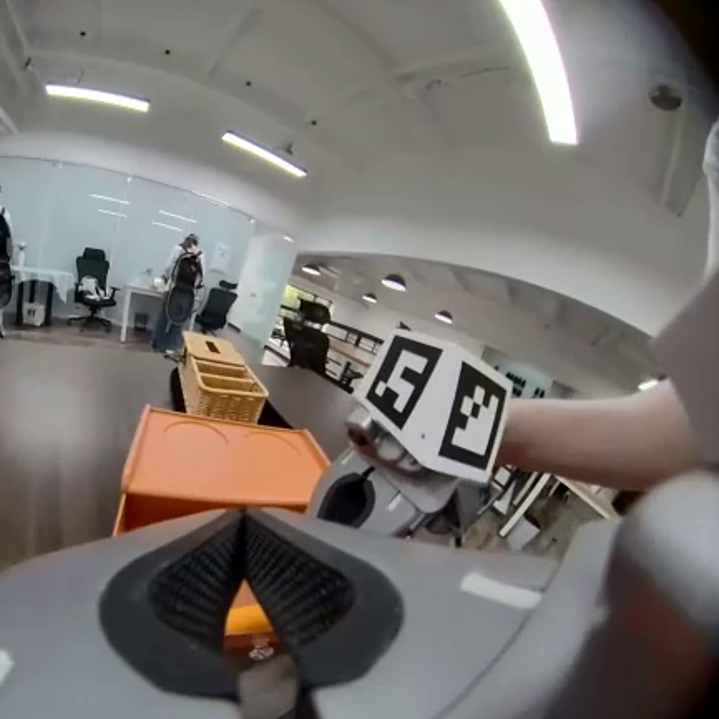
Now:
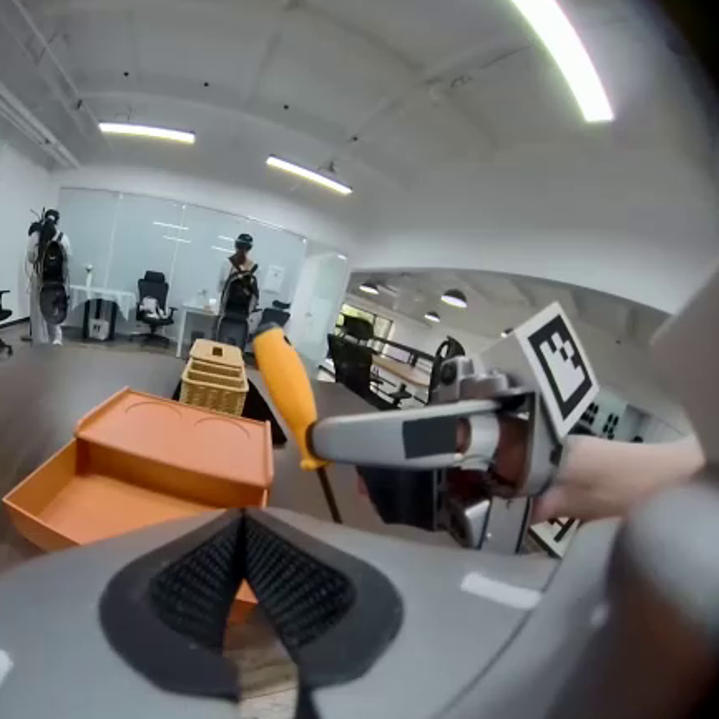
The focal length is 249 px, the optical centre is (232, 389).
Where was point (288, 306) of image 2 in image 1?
[234, 286]
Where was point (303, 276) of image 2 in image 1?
[249, 256]
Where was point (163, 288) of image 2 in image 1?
[103, 266]
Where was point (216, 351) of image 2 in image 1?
[210, 346]
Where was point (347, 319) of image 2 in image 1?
[304, 303]
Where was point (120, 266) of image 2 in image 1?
[55, 243]
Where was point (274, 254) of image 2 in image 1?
[221, 233]
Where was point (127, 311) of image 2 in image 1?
[64, 292]
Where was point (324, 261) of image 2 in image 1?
[270, 242]
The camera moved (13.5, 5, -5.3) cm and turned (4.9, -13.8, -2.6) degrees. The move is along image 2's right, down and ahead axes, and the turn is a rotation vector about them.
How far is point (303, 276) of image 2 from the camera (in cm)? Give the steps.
In image 1: (249, 256)
Lens distortion: too large to triangulate
Estimated depth ≈ 410.9 cm
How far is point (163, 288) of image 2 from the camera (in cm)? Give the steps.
In image 1: (103, 266)
Lens distortion: too large to triangulate
Estimated depth ≈ 373.6 cm
